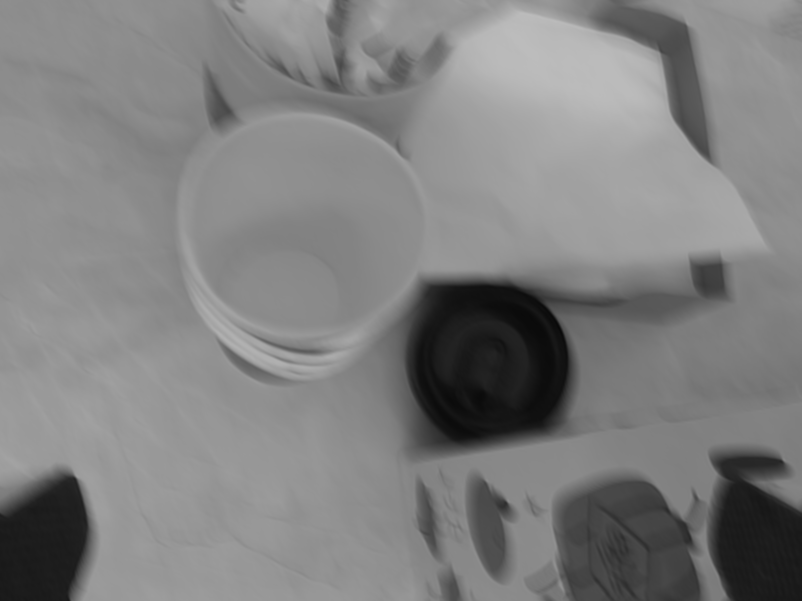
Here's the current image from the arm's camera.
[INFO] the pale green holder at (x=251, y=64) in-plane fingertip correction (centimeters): 6 left, 4 up
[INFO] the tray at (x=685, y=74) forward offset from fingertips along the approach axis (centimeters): 40
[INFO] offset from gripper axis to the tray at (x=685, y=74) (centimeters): 21 right, 0 up
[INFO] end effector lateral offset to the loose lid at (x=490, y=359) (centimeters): 5 right
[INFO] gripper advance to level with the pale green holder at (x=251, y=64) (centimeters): 18
